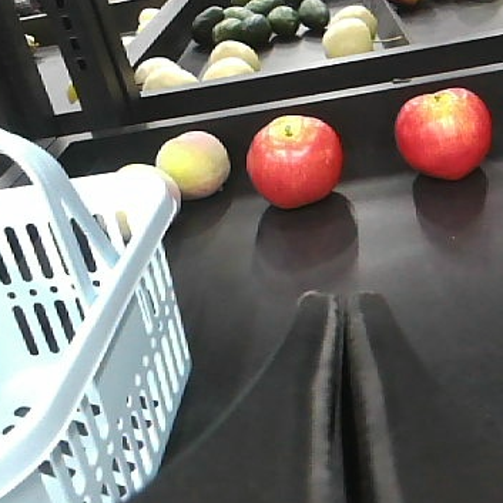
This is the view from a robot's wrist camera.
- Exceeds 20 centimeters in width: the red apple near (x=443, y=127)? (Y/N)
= N
